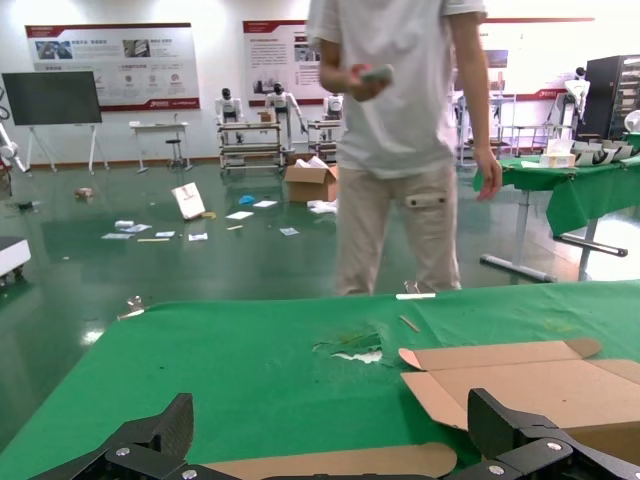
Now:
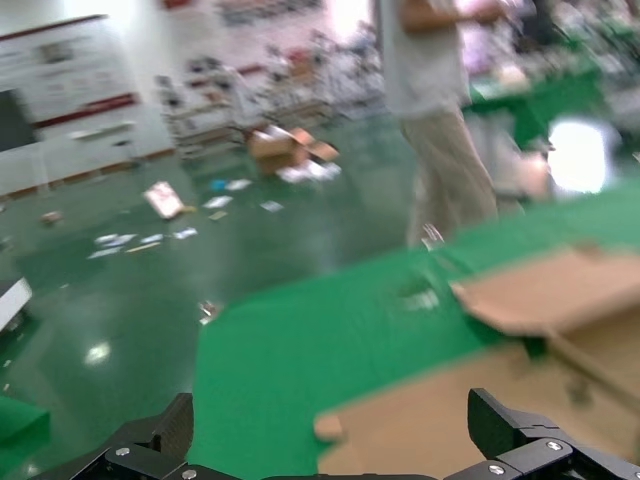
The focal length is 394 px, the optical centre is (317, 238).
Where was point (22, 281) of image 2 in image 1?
[24, 242]
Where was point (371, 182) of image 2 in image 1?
[395, 232]
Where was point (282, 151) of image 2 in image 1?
[315, 181]
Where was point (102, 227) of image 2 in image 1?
[129, 213]
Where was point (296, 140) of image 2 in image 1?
[331, 174]
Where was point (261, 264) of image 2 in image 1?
[259, 285]
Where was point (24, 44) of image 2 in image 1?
[115, 35]
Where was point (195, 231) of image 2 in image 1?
[206, 236]
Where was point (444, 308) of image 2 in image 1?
[382, 370]
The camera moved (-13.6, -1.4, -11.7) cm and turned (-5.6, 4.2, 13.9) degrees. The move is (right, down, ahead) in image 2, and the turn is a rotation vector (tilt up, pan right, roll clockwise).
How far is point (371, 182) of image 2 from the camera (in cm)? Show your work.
Match in image 1: (395, 232)
Lens distortion: small
Without the rotation = (395, 232) rotated by (5.6, -4.2, -13.9) degrees = (358, 179)
Disparity in x = 358 - 371 = -13 px
Pixels from centre = 358 - 317 = 41 px
Depth = (focal length * move right - pixels from centre * move ahead) / disparity = (394 * (-13.6) - 41 * (-11.7)) / (-13) = (-5358.4 - (-479.7)) / (-13) = -4878.7 / (-13) = 375.3 cm
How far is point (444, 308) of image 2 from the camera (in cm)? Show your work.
Match in image 1: (382, 370)
Lens distortion: small
Without the rotation = (382, 370) rotated by (5.6, -4.2, -13.9) degrees = (376, 312)
Disparity in x = 376 - 444 = -68 px
Pixels from centre = 376 - 317 = 59 px
Depth = (focal length * move right - pixels from centre * move ahead) / disparity = (394 * (-13.6) - 59 * (-11.7)) / (-68) = (-5358.4 - (-690.3)) / (-68) = -4668.1 / (-68) = 68.6 cm
